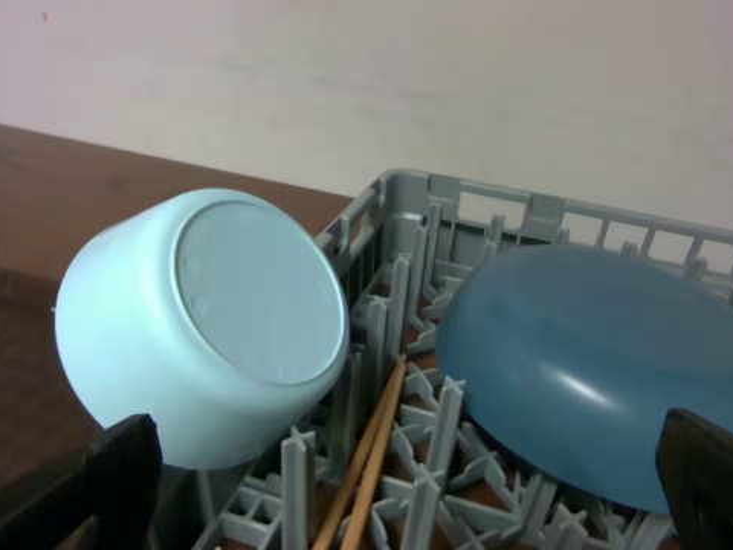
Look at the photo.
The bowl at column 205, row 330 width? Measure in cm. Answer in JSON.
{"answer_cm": 11.1}

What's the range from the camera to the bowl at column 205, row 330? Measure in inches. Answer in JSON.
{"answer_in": 6.6}

